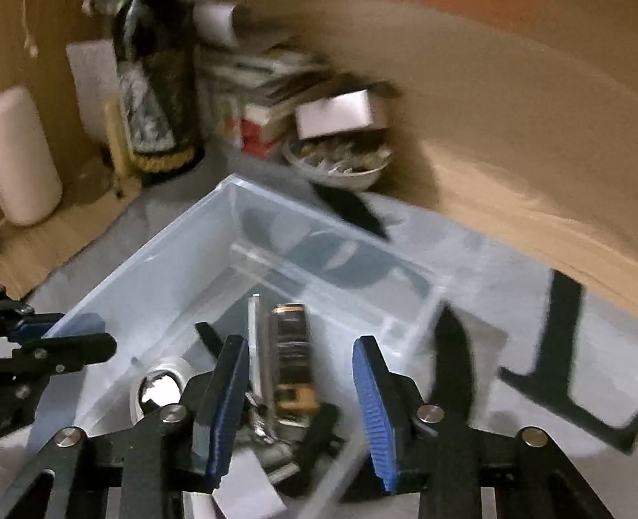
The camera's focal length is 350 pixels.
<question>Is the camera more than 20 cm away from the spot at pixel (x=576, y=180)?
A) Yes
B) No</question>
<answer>A</answer>
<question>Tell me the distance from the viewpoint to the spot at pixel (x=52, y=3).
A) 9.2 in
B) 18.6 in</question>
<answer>A</answer>
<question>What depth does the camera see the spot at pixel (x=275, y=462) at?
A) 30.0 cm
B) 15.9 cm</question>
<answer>B</answer>
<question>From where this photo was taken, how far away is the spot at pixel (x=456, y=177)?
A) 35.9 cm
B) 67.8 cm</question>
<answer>A</answer>
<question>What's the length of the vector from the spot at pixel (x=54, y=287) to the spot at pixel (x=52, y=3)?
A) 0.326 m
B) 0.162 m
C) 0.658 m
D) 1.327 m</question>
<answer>A</answer>
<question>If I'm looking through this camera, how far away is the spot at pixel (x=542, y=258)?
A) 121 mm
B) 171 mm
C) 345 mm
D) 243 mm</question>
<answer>C</answer>
